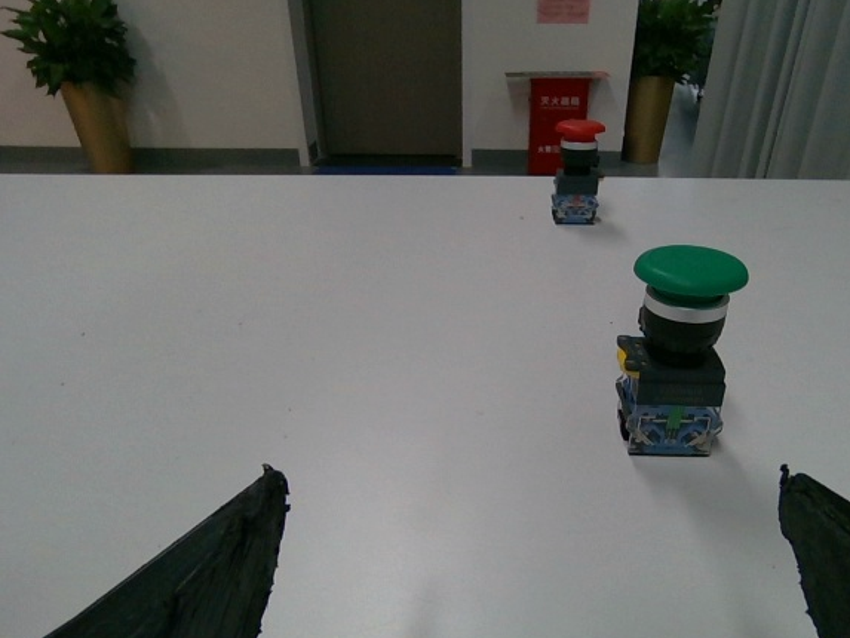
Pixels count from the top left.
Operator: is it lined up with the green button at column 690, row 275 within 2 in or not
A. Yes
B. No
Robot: B.
